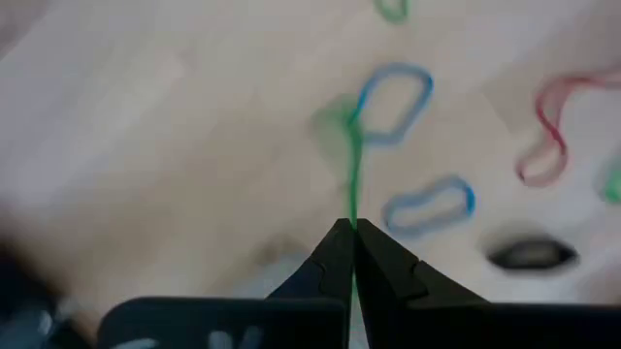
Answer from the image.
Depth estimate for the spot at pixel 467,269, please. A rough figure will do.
about 26 centimetres
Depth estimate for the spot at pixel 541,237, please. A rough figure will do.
about 25 centimetres
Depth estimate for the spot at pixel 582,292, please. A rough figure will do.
about 27 centimetres
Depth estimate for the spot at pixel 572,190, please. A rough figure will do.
about 24 centimetres
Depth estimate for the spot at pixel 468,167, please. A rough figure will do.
about 24 centimetres
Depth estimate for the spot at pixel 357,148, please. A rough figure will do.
about 24 centimetres
